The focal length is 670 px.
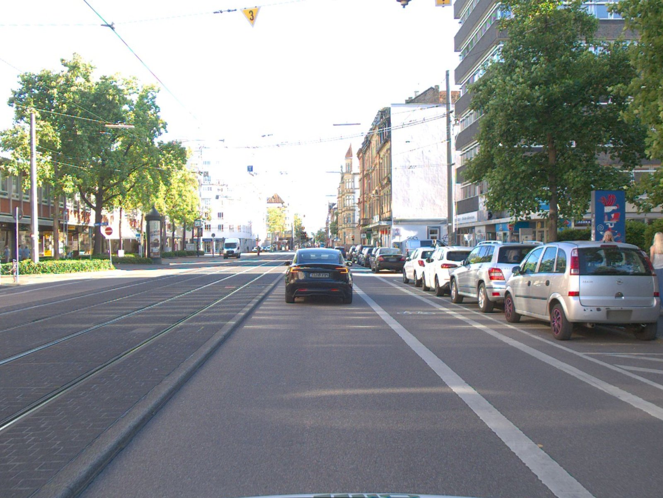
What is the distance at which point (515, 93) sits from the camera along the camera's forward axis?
80.1ft

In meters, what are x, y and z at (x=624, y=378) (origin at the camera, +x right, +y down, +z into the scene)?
(3.50, 1.47, 8.01)

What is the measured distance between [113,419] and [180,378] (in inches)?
71.6

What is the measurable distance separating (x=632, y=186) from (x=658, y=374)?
1615 cm

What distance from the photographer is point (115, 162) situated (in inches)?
2253

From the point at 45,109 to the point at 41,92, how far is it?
1234 mm

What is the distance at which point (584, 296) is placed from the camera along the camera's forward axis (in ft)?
35.9

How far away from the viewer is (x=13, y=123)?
163 ft

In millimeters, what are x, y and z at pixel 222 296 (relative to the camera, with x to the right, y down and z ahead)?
(-3161, 1323, 19400)

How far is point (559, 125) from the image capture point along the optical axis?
2559 cm

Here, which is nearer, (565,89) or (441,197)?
(565,89)

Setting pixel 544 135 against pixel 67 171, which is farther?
pixel 67 171

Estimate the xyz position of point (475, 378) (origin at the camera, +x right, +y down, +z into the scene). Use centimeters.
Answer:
(171, 146, 792)

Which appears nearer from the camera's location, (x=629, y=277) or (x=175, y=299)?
(x=629, y=277)

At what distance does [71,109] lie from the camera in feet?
168

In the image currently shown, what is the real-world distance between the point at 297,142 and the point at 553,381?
32662 mm

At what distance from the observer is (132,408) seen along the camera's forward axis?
6330mm

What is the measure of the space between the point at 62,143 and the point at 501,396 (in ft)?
168

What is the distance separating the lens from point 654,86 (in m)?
17.6

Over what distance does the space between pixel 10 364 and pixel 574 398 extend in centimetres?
716

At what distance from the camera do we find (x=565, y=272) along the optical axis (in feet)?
37.0

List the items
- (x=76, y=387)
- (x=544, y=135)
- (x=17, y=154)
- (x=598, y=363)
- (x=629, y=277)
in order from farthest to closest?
(x=17, y=154), (x=544, y=135), (x=629, y=277), (x=598, y=363), (x=76, y=387)

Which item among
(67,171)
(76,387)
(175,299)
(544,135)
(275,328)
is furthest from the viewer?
(67,171)
